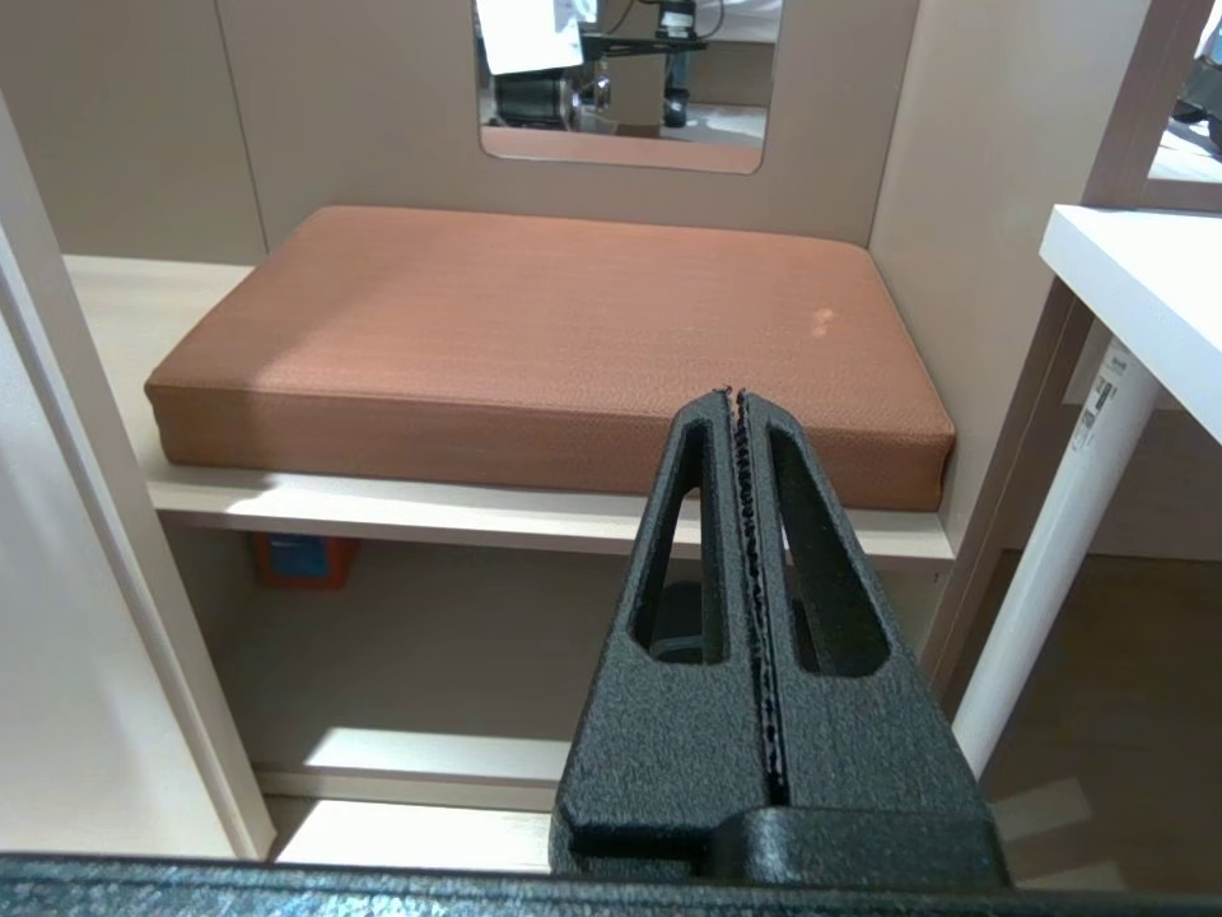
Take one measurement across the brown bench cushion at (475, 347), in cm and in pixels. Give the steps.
Physical size ≈ 66.3 cm
Endpoints: (193, 329), (928, 378)
Apparent size = √((928 − 193)² + (378 − 329)²) = 737 px
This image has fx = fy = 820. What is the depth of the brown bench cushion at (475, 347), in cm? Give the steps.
Depth = focal length × physical size / apparent size = 820 × 66.3 / 737 = 73.8 cm
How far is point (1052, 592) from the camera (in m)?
0.605
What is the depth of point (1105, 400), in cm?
51.8
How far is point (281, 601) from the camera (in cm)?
104.9
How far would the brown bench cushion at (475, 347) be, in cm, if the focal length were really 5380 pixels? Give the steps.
Depth = focal length × physical size / apparent size = 5380 × 66.3 / 737 = 484.0 cm
